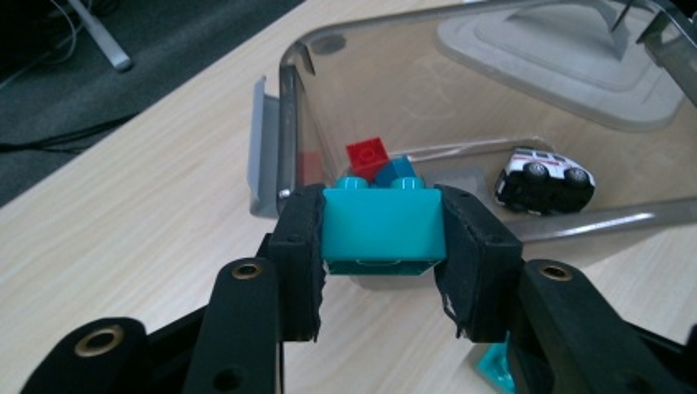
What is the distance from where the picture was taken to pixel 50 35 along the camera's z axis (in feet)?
5.220

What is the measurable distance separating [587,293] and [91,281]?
361 mm

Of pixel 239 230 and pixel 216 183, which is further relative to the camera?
pixel 216 183

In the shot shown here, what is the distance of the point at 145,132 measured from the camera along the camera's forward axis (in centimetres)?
38.7

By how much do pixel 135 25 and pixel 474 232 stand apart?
1.969 meters

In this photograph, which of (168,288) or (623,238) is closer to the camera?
(623,238)

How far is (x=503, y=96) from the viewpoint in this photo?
355 millimetres

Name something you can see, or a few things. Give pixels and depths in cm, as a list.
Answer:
- teal brick (382, 224): 10.0 cm
- bin (290, 123): 20.1 cm
- red brick (367, 153): 31.0 cm
- small toy car (544, 176): 25.7 cm

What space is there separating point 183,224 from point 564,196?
1.039 feet

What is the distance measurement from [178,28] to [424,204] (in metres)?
1.798

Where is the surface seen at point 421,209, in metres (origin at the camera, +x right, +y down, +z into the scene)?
(0.021, 0.003, 0.102)

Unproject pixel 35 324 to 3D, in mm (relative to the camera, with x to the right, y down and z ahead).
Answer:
(-256, 104, 290)

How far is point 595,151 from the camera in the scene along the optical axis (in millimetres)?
313

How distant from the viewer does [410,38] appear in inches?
9.65

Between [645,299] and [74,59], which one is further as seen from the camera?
[74,59]

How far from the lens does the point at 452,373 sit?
0.241 meters

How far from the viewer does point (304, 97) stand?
0.236 m

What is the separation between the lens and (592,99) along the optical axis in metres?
0.328
